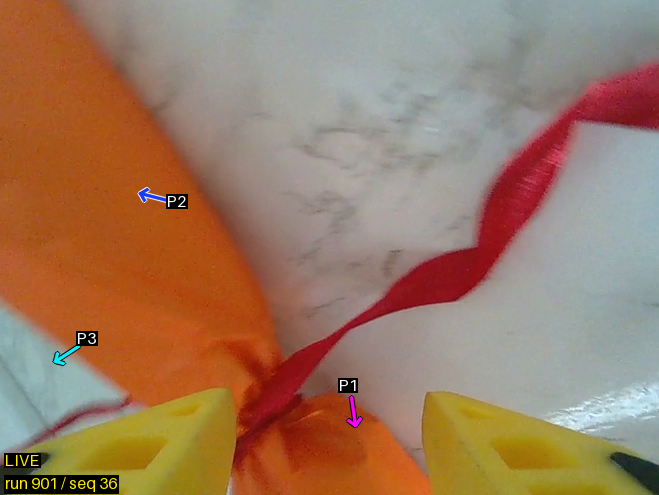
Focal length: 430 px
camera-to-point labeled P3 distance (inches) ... 19.3
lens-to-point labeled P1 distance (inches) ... 7.1
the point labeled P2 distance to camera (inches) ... 7.0
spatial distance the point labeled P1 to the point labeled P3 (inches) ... 18.1
